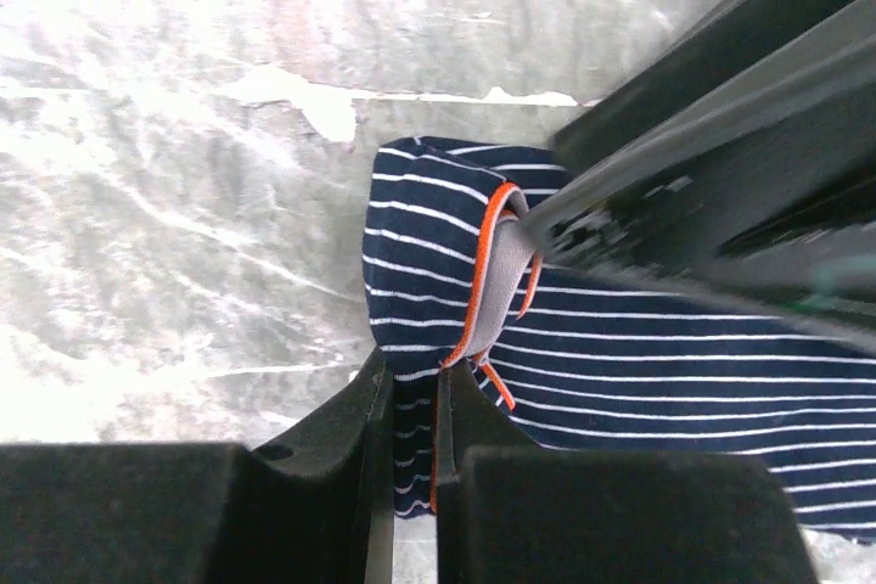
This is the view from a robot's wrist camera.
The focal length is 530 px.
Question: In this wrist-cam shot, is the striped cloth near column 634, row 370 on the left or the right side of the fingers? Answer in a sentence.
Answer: It's right for the striped cloth.

